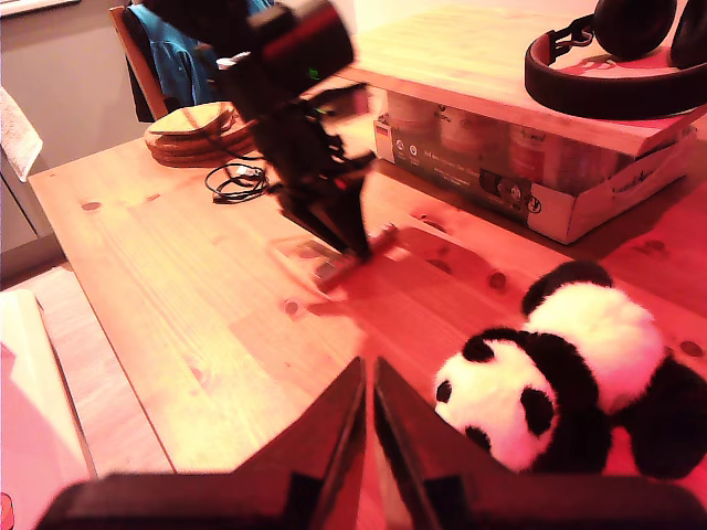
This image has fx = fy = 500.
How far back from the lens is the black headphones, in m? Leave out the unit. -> 0.462
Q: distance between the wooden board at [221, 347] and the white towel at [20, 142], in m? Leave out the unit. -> 1.561
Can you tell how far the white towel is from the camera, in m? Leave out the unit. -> 1.592
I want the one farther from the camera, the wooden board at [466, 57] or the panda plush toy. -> wooden board
